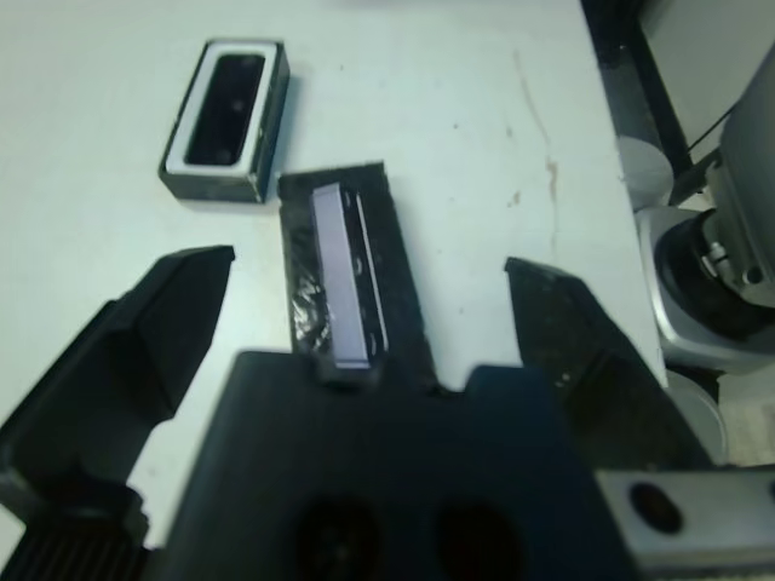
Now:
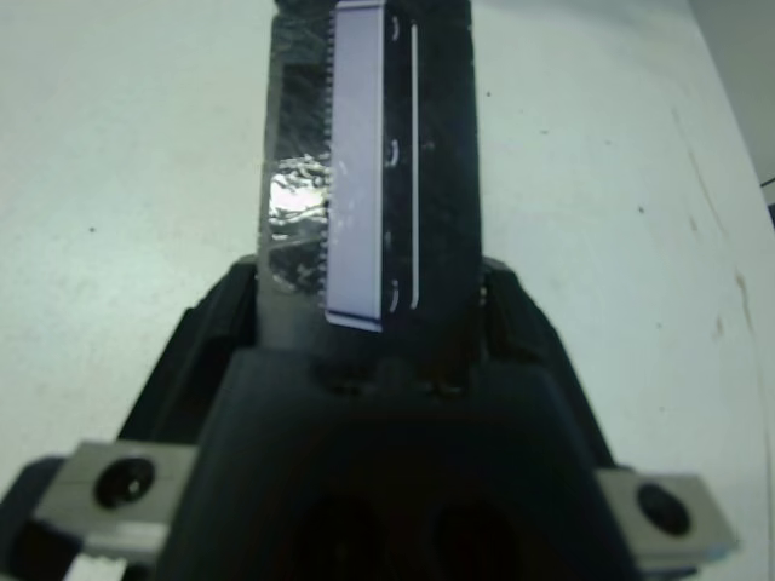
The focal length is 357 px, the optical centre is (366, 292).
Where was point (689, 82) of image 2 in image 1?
[543, 26]
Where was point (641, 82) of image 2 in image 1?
[490, 37]
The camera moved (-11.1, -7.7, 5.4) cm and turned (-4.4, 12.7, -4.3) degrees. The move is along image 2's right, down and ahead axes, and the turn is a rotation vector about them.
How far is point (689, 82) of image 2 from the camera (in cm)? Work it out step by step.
Match in image 1: (543, 26)
Lens distortion: too large to triangulate
Estimated depth ≈ 21.0 cm
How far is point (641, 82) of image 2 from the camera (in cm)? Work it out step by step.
Match in image 1: (490, 37)
Lens distortion: small
Corrected for the turn = (490, 37) rotated by (4.4, -12.7, 4.3) degrees = (430, 17)
Parallax in x = 430 - 641 = -211 px
Pixels from centre = 430 - 366 = 64 px
Depth = (focal length × move right - pixels from centre × move ahead) / parallax = (357 × (-11.1) - 64 × 5.4) / (-211) = (-3962.7 - 345.6) / (-211) = -4308.3 / (-211) = 20.4 cm
